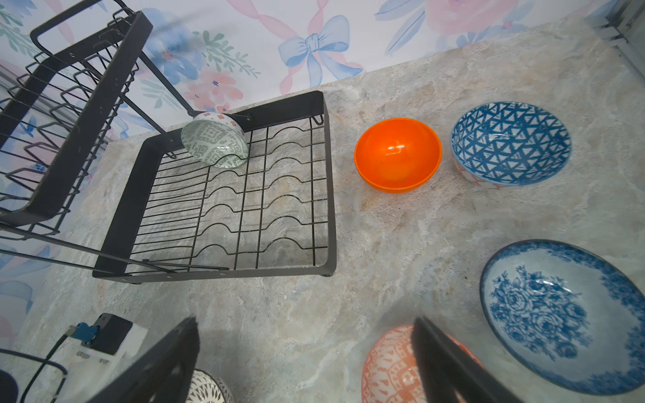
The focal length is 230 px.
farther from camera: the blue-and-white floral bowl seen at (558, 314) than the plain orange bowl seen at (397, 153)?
No.
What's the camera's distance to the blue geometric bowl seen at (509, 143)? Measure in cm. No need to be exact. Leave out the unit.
31
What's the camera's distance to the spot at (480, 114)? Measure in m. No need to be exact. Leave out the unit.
0.31
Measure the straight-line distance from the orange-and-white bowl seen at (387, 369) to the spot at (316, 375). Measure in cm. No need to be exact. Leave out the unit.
9
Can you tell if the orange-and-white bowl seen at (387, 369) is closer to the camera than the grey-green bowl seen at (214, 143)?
Yes.
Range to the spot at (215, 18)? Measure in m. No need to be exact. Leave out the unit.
0.42
